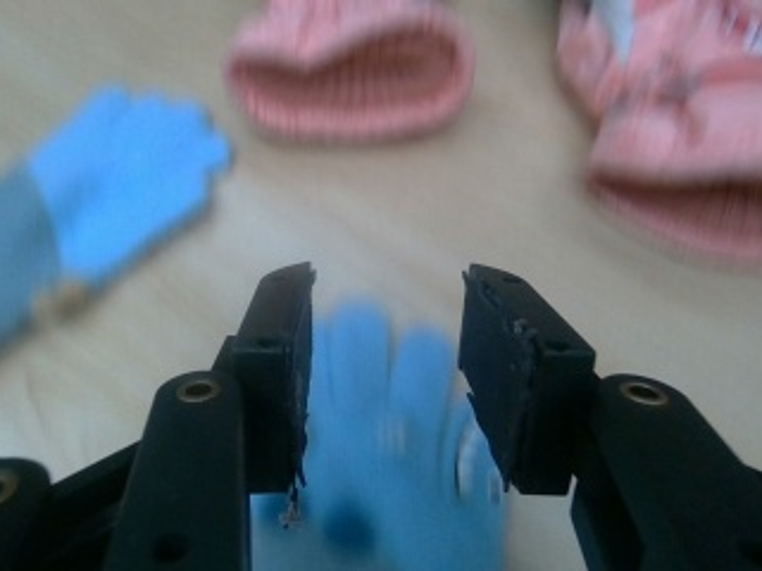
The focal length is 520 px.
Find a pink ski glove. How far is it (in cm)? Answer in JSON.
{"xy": [351, 70], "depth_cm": 20.5}
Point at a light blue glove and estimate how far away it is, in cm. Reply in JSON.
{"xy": [105, 189], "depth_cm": 20.0}
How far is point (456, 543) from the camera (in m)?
0.140
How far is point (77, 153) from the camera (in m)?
0.210
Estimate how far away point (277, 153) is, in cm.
22.5
